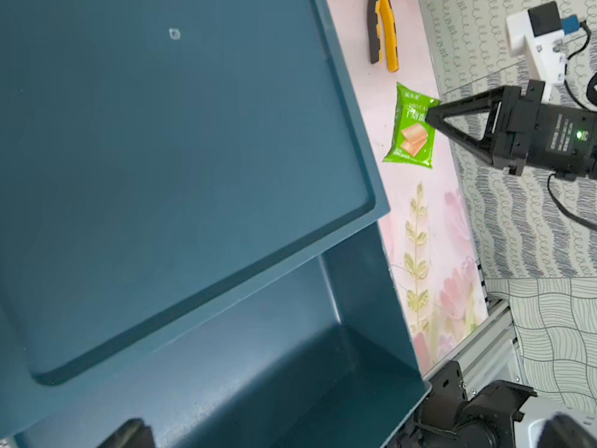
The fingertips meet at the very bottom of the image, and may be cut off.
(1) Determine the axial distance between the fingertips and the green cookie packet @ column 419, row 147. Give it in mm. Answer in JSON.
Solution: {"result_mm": 363}
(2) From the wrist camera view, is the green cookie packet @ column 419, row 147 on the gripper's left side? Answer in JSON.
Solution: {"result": false}
